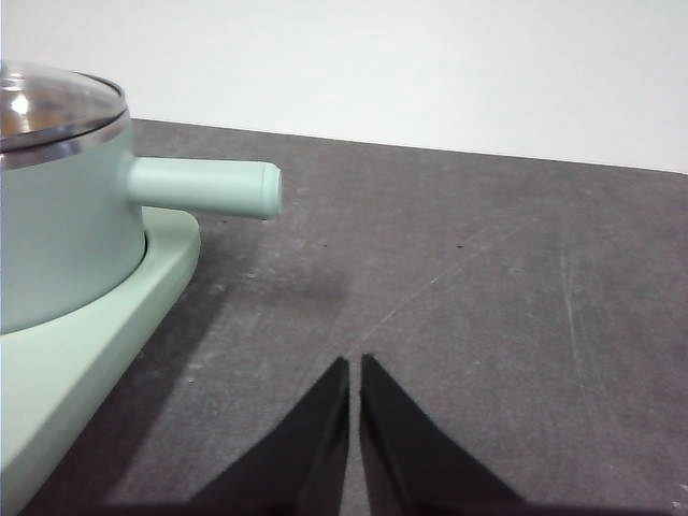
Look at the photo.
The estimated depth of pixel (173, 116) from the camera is 0.732 metres.
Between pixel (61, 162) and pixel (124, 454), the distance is 0.145 metres.
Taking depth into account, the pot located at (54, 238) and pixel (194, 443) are 0.123 metres apart.
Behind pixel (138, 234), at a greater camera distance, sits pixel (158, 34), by 0.388 metres.
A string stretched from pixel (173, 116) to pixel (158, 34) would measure 0.112 metres.
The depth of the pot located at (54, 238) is 0.230 metres.
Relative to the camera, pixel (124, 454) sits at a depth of 0.245 metres.
